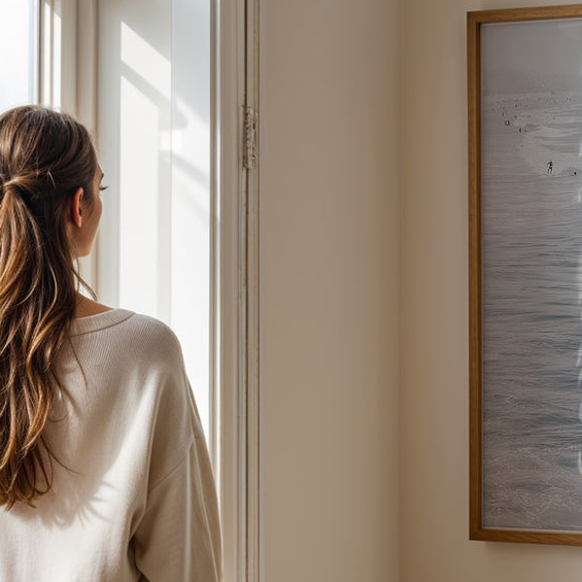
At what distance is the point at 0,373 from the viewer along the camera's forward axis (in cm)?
151

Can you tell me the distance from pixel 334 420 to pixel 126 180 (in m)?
0.61

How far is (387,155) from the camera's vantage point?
103 inches

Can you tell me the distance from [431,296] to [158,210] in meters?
0.69

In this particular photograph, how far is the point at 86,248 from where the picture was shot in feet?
5.36

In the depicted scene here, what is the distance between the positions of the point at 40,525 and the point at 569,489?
1.27m

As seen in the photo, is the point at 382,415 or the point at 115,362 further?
the point at 382,415

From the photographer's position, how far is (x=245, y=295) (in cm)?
221

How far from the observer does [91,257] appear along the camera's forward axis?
2.25m

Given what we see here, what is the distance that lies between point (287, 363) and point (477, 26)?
812 millimetres

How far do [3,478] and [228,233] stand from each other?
78 cm

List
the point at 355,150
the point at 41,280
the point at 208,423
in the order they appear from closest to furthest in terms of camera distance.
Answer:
the point at 41,280, the point at 208,423, the point at 355,150

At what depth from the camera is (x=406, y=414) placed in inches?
104

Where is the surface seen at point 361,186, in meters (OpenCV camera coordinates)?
(0.14, -0.21, 2.53)

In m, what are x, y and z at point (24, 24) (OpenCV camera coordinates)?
(-0.46, -0.46, 2.21)

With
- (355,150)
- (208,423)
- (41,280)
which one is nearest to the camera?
(41,280)

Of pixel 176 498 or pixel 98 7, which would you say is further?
pixel 98 7

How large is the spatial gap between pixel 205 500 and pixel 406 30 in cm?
138

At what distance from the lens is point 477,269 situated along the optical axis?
255 centimetres

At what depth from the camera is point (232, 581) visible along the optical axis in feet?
7.07

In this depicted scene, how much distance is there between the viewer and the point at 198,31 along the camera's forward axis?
2.17 metres

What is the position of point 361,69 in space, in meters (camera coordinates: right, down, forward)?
(0.14, -0.44, 2.54)

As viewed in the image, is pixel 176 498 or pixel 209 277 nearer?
pixel 176 498
